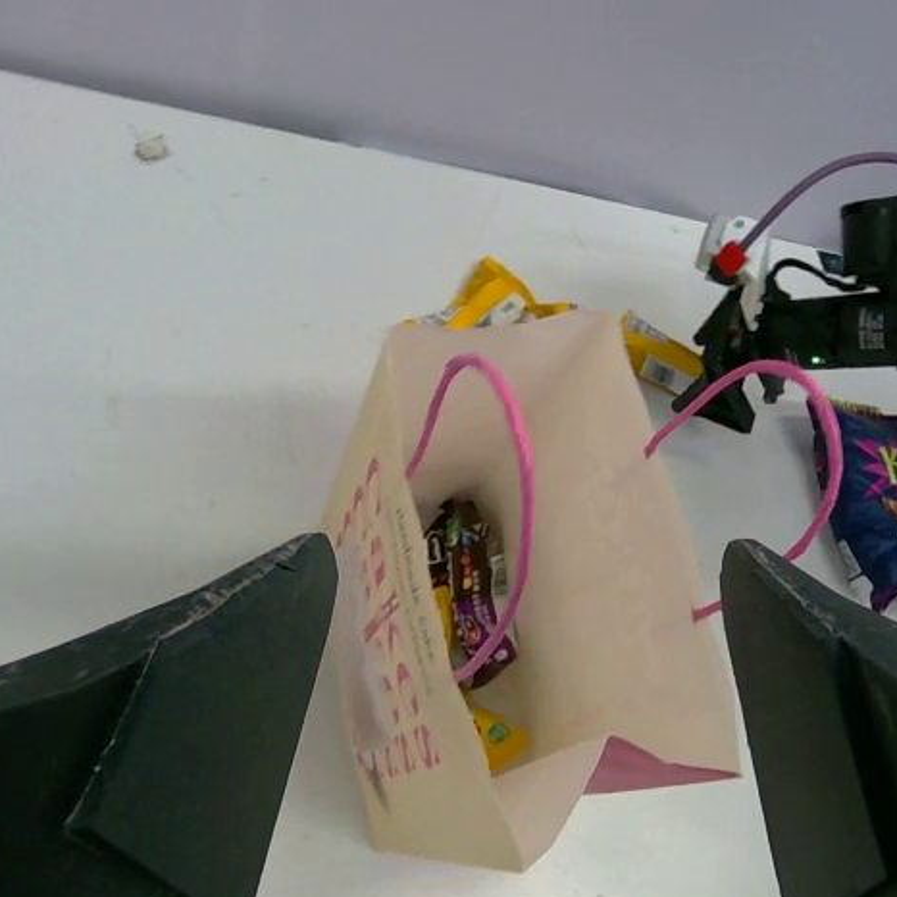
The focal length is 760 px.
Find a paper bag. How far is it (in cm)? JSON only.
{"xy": [618, 688], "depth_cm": 37.1}
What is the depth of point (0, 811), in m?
0.062
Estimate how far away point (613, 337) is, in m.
0.344
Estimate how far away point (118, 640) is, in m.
0.092
